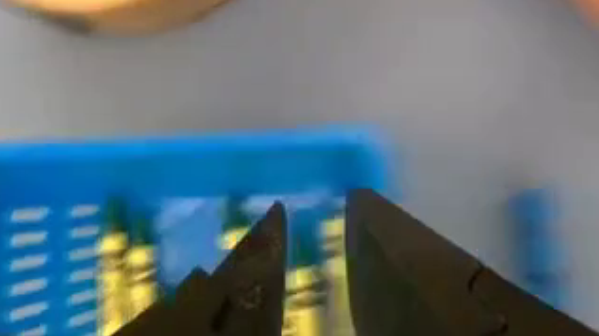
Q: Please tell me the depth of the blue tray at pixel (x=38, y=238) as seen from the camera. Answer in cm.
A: 18.1 cm
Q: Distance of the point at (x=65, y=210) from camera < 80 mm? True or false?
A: False
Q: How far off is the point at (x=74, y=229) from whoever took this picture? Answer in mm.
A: 196 mm
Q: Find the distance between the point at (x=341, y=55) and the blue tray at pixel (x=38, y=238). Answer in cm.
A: 11.0 cm
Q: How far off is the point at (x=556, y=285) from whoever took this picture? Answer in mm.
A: 180 mm
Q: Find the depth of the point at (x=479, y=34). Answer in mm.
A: 190 mm
